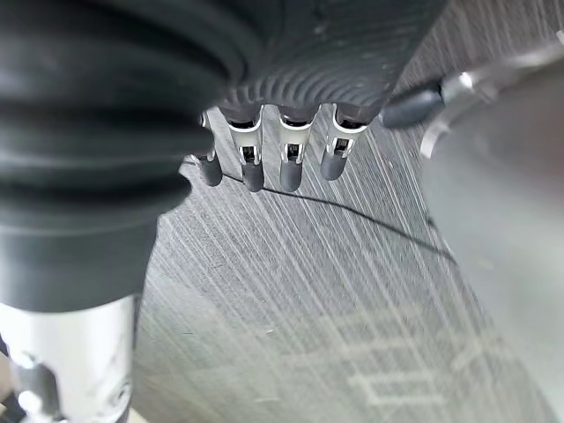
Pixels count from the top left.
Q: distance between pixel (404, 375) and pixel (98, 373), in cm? 111 centimetres
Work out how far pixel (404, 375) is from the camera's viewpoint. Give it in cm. 95 centimetres
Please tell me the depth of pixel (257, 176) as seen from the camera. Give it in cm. 21 centimetres
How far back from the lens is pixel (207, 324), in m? 1.08 metres
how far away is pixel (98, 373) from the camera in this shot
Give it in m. 0.09 metres
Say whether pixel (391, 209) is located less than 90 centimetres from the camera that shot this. yep
